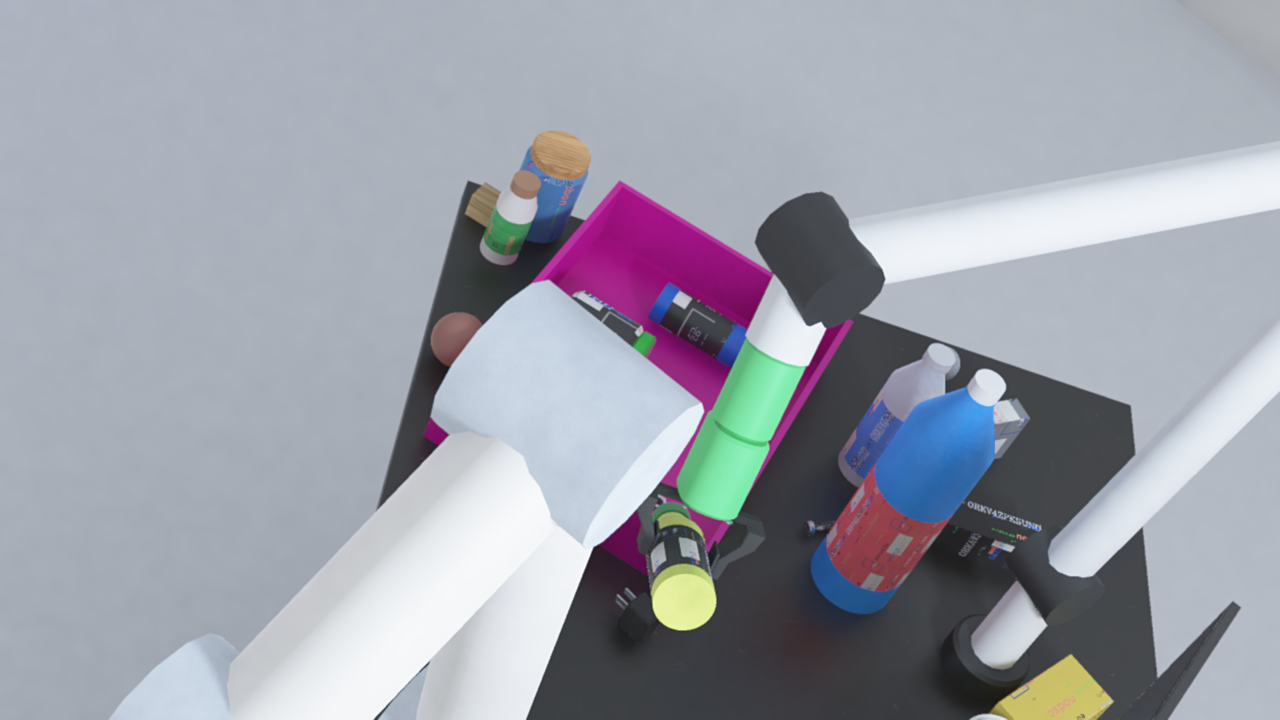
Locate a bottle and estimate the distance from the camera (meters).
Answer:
[680,570], 1.348 meters

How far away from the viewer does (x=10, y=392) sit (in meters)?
2.789

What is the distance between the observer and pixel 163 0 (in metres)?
3.462

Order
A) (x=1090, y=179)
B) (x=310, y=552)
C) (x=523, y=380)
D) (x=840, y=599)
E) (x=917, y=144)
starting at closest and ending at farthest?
1. (x=523, y=380)
2. (x=1090, y=179)
3. (x=840, y=599)
4. (x=310, y=552)
5. (x=917, y=144)

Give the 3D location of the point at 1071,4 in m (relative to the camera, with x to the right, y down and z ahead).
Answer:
(1.014, -0.835, 4.533)

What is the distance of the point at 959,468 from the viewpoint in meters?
1.763

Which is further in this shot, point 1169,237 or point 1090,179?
point 1169,237

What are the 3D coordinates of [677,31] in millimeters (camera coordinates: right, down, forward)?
(76, -669, 3930)

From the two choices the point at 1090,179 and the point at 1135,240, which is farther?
the point at 1135,240

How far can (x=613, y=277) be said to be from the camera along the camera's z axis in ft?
6.970

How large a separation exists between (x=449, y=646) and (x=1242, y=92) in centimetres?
370.8

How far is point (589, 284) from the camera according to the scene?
2.104 m

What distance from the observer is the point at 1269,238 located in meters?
4.162

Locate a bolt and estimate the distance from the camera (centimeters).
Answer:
(813, 527), 196.2 centimeters

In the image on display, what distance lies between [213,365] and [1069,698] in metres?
1.566

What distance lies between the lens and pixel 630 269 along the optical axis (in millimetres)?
2142

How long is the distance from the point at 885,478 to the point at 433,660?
0.632 meters

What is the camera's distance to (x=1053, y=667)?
186.2 cm

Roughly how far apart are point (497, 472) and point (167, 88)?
97.62 inches
